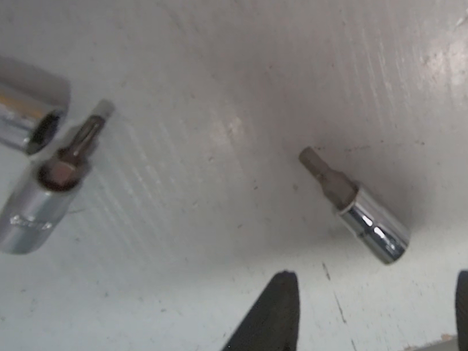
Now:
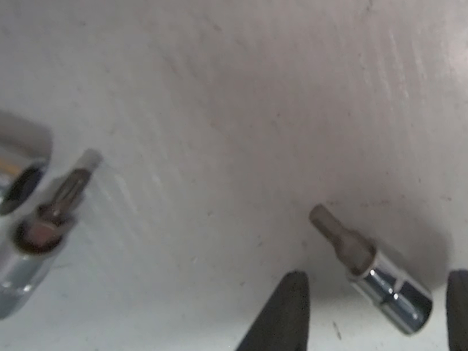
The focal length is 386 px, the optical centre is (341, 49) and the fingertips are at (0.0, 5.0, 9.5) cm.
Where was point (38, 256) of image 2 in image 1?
[59, 193]
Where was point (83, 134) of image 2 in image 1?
[98, 85]
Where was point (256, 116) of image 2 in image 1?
[251, 68]
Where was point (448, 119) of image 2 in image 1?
[419, 70]
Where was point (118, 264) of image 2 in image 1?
[127, 208]
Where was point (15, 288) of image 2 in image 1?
[38, 223]
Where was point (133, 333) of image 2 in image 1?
[141, 276]
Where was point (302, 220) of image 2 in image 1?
[292, 163]
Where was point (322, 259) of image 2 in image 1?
[311, 199]
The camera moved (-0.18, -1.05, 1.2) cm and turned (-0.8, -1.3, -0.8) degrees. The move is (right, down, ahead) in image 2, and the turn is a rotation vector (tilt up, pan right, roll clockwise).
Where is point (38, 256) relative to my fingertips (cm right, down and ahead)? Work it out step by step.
Same point in image 1: (59, 193)
Lens distortion: small
Corrected for the turn = (59, 193) rotated by (0.8, 1.3, 0.8) degrees = (72, 181)
Disparity in y = 181 - 256 = -75 px
Pixels from centre = 181 - 49 = 132 px
Depth = (focal length · move down - pixels from centre · move ahead) / disparity = (386 · (-1.05) - 132 · 1.2) / (-75) = (-405.3 - 158.4) / (-75) = -563.7 / (-75) = 7.5 cm
Right of the camera ≈ -6.0 cm
Down from the camera ≈ 3.8 cm
Offset = (right, down, depth) - fingertips = (-6.0, 3.8, 7.5) - (0.0, 5.0, 9.5) = (-6.0, -1.2, -2.0) cm
Would the fingertips close on that exact spot? no
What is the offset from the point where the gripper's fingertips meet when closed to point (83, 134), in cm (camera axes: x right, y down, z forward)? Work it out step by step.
Same point in image 1: (98, 85)
Lens distortion: small
Corrected for the turn = (98, 85) rotated by (0.8, 1.3, 0.8) degrees = (110, 76)
Disparity in y = 76 - 134 = -58 px
Pixels from centre = 76 - 49 = 27 px
Depth = (focal length · move down - pixels from centre · move ahead) / disparity = (386 · (-1.05) - 27 · 1.2) / (-58) = (-405.3 - 32.4) / (-58) = -437.7 / (-58) = 7.5 cm
Right of the camera ≈ -5.1 cm
Down from the camera ≈ 1.5 cm
Offset = (right, down, depth) - fingertips = (-5.1, 1.5, 7.5) - (0.0, 5.0, 9.5) = (-5.1, -3.5, -2.0) cm
Would the fingertips close on that exact spot? no
